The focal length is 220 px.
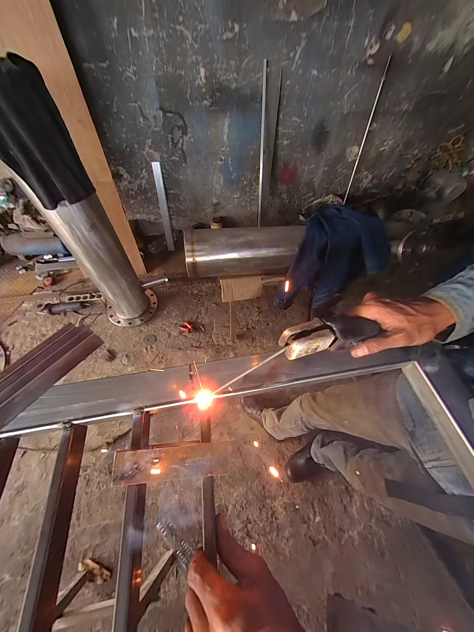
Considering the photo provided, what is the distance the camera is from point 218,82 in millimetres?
1201

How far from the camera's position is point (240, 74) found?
1175mm

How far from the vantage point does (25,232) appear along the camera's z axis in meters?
1.56

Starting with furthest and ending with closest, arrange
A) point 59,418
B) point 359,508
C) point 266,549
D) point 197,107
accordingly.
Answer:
1. point 197,107
2. point 359,508
3. point 266,549
4. point 59,418

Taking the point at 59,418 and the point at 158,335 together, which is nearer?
the point at 59,418

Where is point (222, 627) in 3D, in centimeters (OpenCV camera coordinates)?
(-1.1, 24.0, 16.8)

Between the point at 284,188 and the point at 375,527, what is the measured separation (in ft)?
7.23

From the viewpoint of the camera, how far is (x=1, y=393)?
0.26 meters

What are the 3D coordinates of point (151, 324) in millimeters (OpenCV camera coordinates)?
(-577, 59, 1481)

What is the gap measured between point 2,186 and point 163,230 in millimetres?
1040

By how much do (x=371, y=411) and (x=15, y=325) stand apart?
203.2 centimetres

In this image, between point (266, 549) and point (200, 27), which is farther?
point (200, 27)

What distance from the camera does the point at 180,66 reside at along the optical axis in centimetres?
113.5

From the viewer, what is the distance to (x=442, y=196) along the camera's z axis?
181.7 centimetres

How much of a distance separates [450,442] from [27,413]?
0.56 m

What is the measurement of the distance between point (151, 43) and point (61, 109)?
554 mm

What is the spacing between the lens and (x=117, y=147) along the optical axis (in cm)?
140.4

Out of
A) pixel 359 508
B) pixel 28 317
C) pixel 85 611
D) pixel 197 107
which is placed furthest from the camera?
pixel 28 317

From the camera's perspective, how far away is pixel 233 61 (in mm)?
1126

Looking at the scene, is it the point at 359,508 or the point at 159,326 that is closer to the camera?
the point at 359,508

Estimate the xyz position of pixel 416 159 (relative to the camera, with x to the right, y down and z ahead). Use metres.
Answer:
(1.447, -1.257, 1.760)

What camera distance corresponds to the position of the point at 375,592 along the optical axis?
875 mm

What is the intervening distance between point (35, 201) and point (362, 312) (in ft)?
3.58
